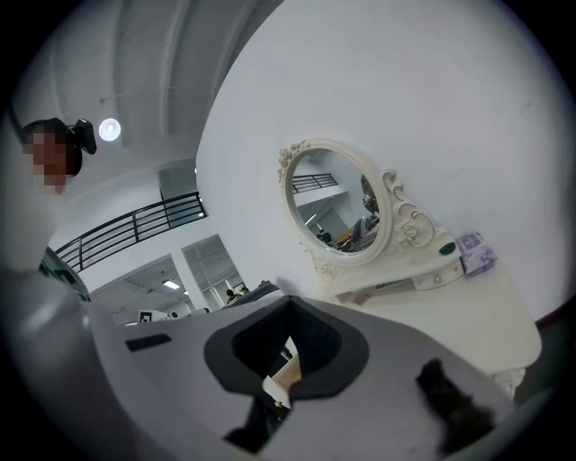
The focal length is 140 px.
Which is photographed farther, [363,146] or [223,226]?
[223,226]

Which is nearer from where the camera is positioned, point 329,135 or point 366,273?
point 329,135

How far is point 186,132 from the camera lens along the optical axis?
129.45 inches

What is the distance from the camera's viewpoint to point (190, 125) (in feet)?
10.466

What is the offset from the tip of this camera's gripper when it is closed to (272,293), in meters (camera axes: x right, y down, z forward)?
(-0.135, 0.431, 0.893)

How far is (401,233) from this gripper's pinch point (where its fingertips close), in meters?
0.557

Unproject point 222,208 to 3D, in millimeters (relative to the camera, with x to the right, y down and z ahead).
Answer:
(-993, -348, 1850)

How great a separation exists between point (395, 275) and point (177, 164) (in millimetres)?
5128

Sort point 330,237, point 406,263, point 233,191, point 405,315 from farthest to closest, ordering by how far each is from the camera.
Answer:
point 233,191 → point 330,237 → point 406,263 → point 405,315

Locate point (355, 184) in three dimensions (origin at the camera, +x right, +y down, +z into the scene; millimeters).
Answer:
(282, -210, 541)

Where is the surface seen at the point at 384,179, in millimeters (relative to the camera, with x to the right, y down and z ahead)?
(351, -196, 426)

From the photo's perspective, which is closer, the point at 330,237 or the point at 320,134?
the point at 320,134

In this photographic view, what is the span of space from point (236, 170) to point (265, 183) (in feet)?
1.602

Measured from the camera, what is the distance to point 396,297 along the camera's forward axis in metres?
0.424

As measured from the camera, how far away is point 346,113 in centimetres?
41.8

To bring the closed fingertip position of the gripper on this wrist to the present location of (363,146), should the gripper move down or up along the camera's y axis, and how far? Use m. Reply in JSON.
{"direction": "up", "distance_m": 0.383}

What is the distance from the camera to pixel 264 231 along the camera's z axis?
46.65 inches

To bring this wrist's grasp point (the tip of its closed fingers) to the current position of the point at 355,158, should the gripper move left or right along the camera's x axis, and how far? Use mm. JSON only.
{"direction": "right", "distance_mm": 266}

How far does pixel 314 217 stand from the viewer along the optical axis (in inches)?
30.40

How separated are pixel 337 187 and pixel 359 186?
11.2 centimetres

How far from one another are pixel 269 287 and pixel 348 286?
655 mm

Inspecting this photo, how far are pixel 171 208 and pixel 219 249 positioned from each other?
1.630 meters

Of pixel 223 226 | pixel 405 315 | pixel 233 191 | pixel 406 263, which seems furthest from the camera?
pixel 223 226

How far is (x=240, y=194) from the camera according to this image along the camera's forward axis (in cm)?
127.5

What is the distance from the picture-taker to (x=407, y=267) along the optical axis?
388mm

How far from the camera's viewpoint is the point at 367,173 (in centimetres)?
46.3

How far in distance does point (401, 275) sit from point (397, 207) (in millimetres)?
250
